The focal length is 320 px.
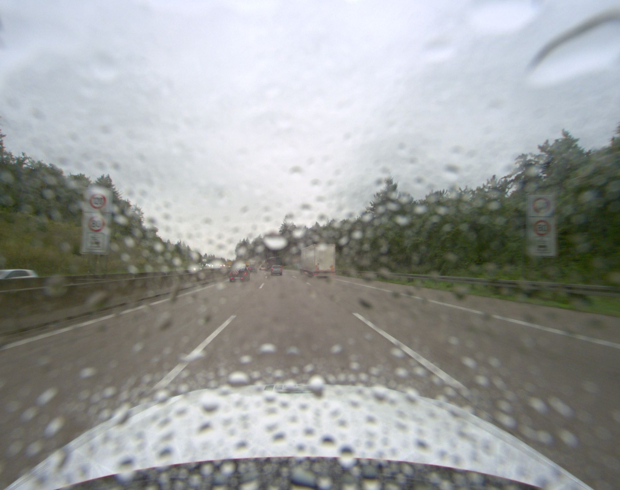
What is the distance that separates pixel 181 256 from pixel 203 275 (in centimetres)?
1314

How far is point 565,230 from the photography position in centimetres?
1819

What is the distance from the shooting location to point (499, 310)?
1042cm

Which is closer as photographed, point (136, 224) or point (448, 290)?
point (136, 224)

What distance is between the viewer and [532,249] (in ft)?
49.6

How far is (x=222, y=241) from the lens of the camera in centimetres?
2791

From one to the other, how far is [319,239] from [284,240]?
4034mm

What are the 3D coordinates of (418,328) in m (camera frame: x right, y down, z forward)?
(2.53, 1.97, 7.67)

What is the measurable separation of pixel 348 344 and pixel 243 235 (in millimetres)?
23516

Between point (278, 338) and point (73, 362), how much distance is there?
12.1 ft

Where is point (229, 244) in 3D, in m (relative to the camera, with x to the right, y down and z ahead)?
(-7.39, 0.00, 28.16)

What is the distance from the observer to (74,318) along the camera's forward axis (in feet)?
29.9

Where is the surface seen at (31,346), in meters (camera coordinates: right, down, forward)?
(-5.72, 2.04, 5.96)

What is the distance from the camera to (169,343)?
6.23m

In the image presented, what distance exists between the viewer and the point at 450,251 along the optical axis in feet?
87.1

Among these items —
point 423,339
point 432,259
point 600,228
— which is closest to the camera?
point 423,339

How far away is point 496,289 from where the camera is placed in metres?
15.2

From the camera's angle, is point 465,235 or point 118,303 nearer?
point 118,303

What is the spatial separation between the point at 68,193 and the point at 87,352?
1036 centimetres

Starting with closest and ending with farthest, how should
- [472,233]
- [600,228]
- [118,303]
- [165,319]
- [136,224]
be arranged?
[165,319]
[118,303]
[136,224]
[600,228]
[472,233]

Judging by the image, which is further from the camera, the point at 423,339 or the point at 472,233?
the point at 472,233

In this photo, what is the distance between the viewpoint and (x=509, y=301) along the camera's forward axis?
1273 centimetres

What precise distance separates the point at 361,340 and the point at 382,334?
2.57 feet
